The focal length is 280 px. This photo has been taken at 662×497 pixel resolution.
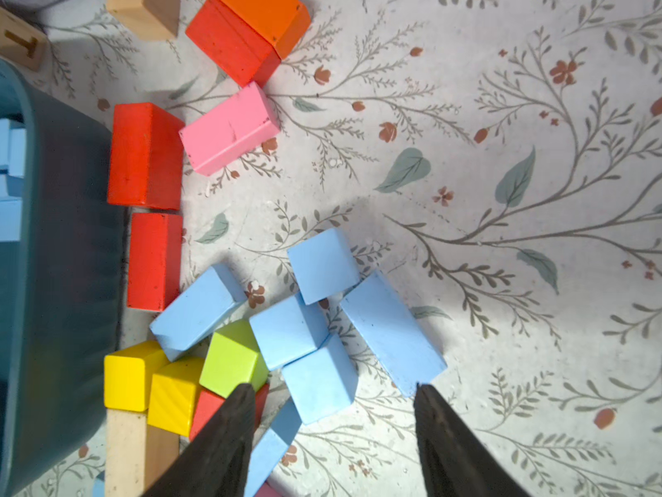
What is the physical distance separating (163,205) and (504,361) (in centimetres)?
22.7

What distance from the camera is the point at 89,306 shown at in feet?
0.546

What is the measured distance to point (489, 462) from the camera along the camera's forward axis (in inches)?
2.46

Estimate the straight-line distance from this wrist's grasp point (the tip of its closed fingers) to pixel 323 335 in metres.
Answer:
0.067

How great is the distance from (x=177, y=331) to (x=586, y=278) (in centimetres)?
24.0

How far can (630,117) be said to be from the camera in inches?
5.55

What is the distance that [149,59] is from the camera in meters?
0.208

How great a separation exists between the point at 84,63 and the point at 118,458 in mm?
271

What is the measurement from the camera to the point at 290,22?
168mm

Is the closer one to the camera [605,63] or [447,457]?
[447,457]

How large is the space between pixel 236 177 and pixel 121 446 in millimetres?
172

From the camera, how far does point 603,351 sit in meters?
0.143

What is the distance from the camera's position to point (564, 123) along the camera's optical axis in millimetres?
148

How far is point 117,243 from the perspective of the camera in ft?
0.611

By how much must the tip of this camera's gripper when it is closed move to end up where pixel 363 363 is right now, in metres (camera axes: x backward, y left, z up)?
(-0.075, -0.018, -0.017)

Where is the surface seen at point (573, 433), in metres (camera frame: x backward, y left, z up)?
(-0.146, -0.128, -0.091)

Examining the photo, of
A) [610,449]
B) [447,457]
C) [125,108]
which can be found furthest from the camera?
[125,108]

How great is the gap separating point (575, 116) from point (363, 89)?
118 millimetres

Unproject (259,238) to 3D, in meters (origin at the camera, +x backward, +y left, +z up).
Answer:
(-0.187, 0.048, 0.007)

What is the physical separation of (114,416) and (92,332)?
0.165ft

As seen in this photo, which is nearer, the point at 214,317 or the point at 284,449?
the point at 284,449

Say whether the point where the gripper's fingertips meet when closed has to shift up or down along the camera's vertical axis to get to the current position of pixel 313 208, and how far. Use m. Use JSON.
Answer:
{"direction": "up", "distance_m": 0.073}

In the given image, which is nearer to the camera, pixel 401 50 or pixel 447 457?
pixel 447 457

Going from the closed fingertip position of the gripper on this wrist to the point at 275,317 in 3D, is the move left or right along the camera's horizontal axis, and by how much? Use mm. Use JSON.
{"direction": "left", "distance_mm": 32}

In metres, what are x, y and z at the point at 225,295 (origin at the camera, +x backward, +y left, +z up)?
(-0.175, 0.066, -0.027)

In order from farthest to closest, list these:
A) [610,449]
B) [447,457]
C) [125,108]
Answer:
1. [125,108]
2. [610,449]
3. [447,457]

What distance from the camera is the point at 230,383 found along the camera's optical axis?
158 millimetres
